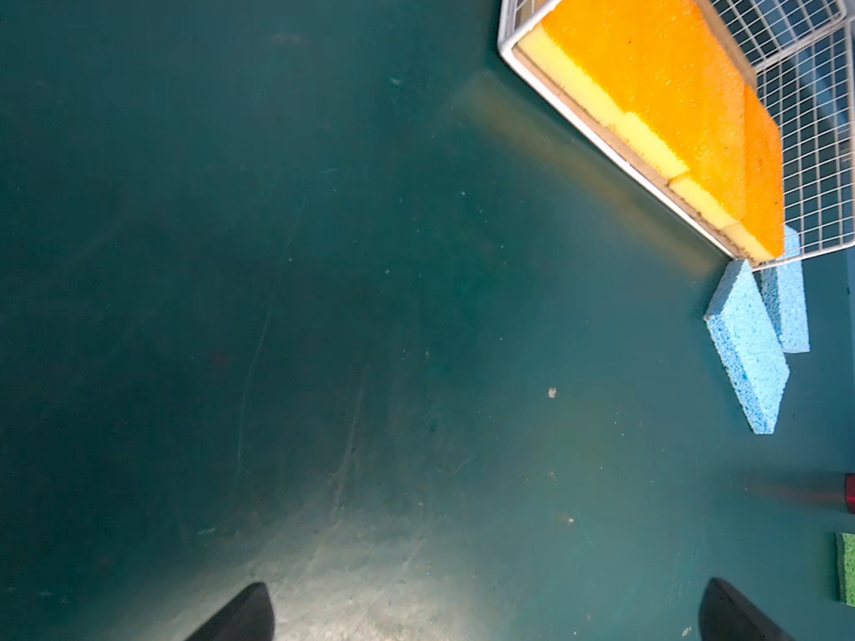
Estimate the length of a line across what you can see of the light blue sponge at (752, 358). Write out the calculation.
True span ≈ 12.6 cm
Edge pixels: (721, 278), (776, 419)
Span in pixels = √((776 − 721)² + (419 − 278)²) = 151 px
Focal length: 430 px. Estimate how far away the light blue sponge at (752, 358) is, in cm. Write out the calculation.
Depth = focal length × true span ÷ span in pixels = 430 × 12.6 ÷ 151 = 35.9 cm
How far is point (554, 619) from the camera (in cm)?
20.3
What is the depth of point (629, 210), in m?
0.270
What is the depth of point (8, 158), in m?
0.104
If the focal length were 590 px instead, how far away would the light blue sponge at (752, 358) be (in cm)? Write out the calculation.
Depth = focal length × true span ÷ span in pixels = 590 × 12.6 ÷ 151 = 49.2 cm
